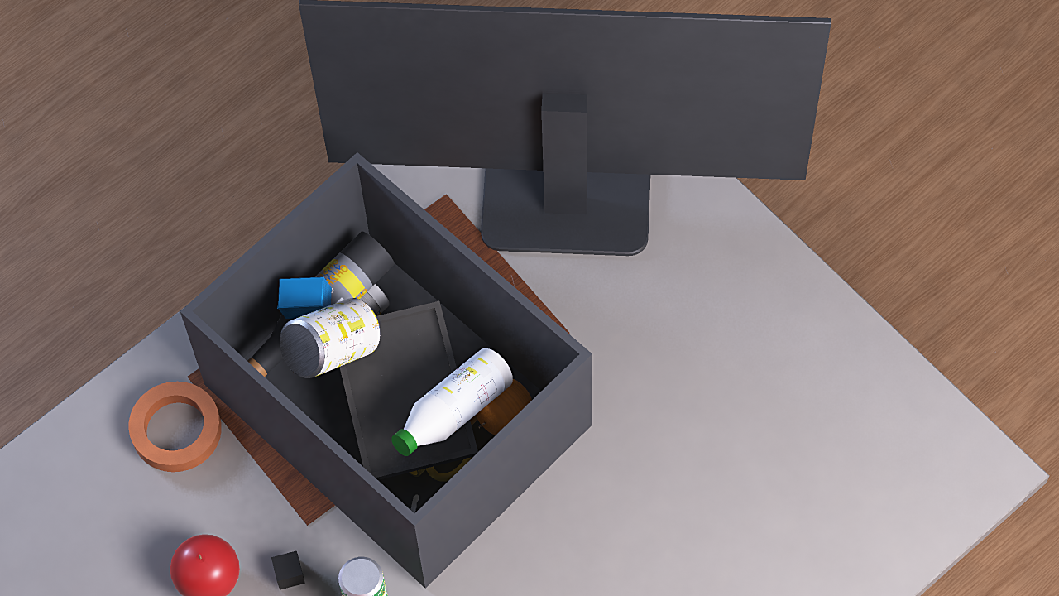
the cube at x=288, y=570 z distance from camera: 3.13 metres
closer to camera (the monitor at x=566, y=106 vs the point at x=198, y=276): the monitor at x=566, y=106
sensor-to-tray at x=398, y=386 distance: 3.17 metres
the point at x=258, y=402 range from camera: 3.10 metres
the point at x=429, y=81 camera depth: 3.12 metres
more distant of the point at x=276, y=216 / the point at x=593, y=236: the point at x=276, y=216
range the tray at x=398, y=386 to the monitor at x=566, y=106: 0.41 metres
